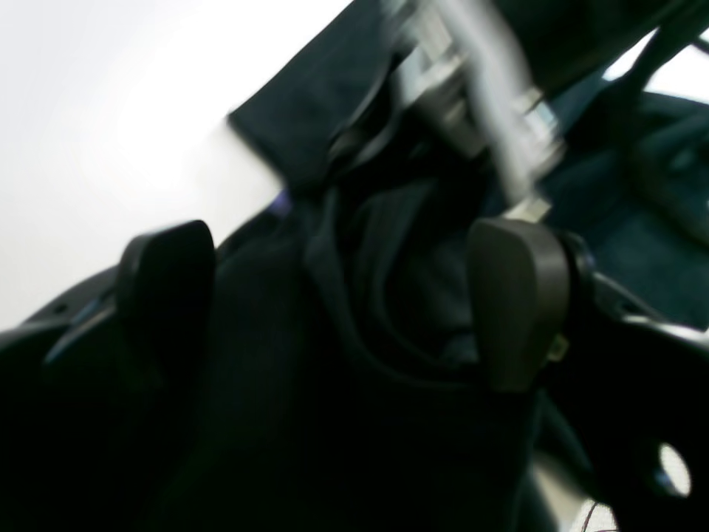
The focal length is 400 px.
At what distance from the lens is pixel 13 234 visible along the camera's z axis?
0.621ft

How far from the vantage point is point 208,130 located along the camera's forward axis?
22.0cm

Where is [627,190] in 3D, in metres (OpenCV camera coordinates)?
(0.152, -0.042, 0.224)

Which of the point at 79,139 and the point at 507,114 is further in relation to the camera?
the point at 79,139

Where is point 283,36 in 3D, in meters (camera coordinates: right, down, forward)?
(-0.044, -0.141, 0.248)

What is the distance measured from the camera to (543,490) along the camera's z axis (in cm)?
17.9

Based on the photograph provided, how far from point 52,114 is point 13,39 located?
0.059 metres

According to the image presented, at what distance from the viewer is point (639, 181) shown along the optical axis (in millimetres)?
225

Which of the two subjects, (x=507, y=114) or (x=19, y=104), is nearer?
(x=507, y=114)

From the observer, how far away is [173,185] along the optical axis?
20.7cm

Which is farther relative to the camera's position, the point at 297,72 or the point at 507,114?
the point at 297,72

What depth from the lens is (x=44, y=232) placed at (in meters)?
0.191

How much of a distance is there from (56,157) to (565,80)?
0.240m

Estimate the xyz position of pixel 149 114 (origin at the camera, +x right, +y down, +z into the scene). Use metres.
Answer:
(-0.112, -0.083, 0.219)

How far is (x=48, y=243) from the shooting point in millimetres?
190

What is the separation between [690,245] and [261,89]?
10.14 inches

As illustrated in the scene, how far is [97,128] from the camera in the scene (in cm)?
21.2

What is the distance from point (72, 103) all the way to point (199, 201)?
0.301 ft

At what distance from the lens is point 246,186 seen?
8.36 inches

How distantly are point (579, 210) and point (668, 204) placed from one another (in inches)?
2.15

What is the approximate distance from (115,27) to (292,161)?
13.5 cm
